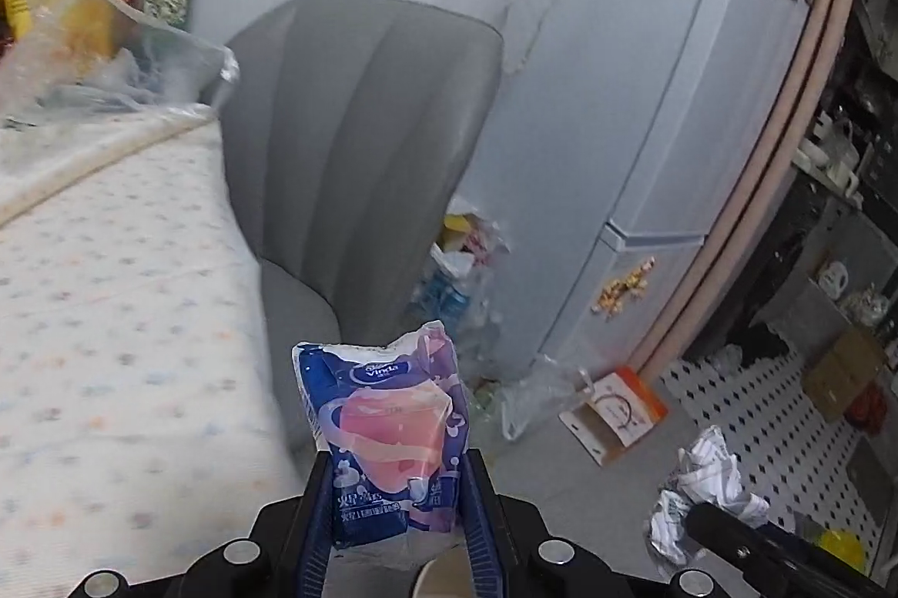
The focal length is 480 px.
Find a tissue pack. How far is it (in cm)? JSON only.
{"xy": [389, 412], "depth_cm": 12.7}
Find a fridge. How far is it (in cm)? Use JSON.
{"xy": [616, 145], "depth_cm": 78.3}
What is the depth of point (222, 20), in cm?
71.9
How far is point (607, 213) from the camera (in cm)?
84.7
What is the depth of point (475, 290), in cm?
104.6
